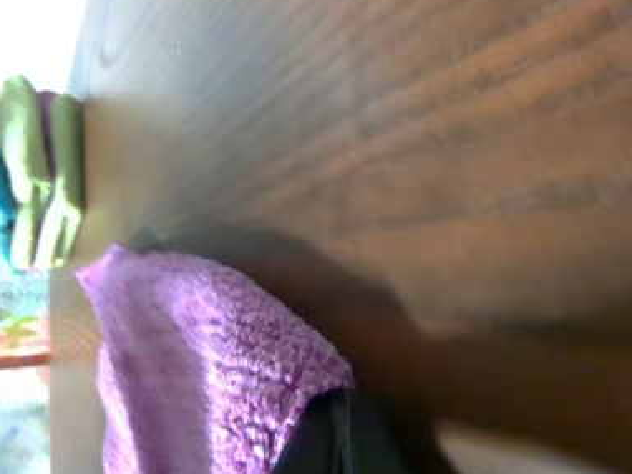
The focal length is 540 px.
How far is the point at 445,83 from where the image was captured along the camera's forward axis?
8.3 centimetres

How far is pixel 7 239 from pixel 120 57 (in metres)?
0.280

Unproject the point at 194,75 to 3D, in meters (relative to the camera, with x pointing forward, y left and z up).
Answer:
(0.197, 0.044, 0.059)

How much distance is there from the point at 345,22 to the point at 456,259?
5.6cm

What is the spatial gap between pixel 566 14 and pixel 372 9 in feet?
0.144

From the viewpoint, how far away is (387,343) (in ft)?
0.312

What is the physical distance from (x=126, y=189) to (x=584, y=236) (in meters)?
0.286

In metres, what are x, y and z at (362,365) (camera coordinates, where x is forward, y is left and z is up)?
(0.102, -0.009, -0.024)

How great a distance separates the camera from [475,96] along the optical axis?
77mm

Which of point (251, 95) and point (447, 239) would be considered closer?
point (447, 239)

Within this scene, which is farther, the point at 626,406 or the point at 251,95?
the point at 251,95

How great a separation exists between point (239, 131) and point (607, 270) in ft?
0.387

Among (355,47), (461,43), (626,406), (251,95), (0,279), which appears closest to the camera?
(626,406)

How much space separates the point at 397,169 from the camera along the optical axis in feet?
0.305

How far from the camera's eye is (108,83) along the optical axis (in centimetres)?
37.1

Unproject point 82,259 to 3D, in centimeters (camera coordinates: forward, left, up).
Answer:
(49.4, 21.1, -2.0)

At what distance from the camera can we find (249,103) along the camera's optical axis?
5.97 inches

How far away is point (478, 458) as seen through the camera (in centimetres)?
7.6

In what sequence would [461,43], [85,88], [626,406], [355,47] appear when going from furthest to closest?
[85,88], [355,47], [461,43], [626,406]

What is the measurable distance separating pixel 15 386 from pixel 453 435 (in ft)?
3.997

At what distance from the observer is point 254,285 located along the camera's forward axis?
0.454 ft

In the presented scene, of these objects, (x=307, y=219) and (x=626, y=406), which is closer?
(x=626, y=406)

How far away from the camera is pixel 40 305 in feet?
3.708
